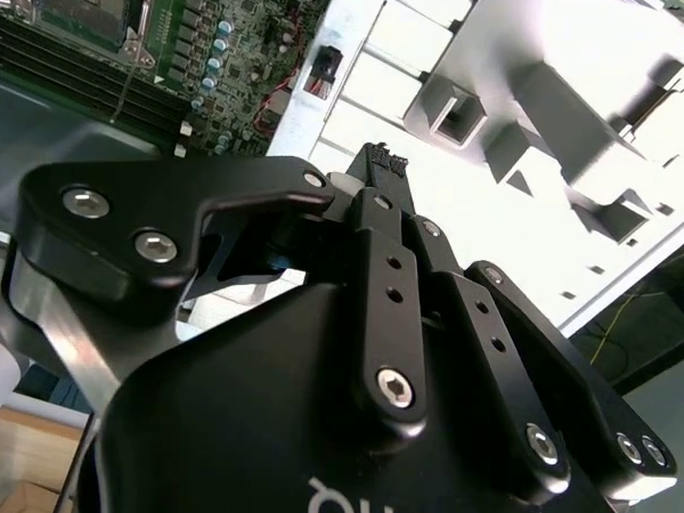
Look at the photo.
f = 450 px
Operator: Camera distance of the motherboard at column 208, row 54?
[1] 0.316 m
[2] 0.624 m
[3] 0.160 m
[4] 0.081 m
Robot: 1
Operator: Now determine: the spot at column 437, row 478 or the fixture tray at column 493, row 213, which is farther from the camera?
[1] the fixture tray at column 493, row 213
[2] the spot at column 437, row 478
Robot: 1
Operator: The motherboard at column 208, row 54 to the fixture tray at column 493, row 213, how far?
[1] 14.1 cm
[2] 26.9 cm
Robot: 2
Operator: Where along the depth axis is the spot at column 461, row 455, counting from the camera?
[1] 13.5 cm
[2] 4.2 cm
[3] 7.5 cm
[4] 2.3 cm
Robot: 3
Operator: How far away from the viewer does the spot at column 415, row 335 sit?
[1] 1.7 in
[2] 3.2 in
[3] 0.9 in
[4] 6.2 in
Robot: 2
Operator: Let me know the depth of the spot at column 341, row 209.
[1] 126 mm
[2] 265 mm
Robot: 1
